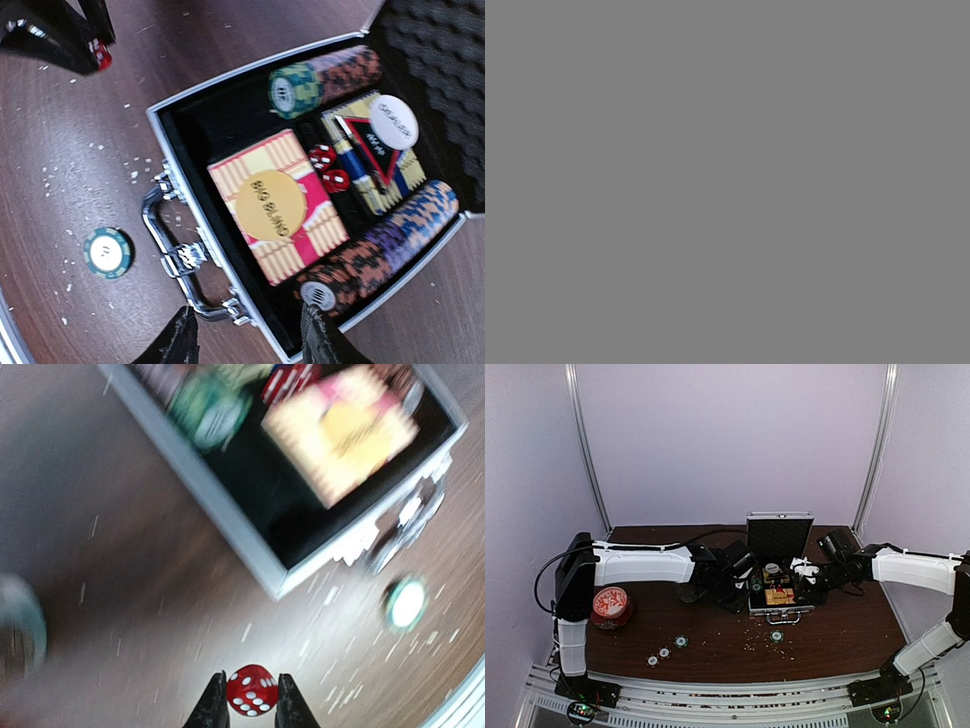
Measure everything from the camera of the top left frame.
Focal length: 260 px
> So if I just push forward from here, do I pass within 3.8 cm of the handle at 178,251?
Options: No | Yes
No
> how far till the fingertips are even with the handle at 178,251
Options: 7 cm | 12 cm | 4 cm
7 cm
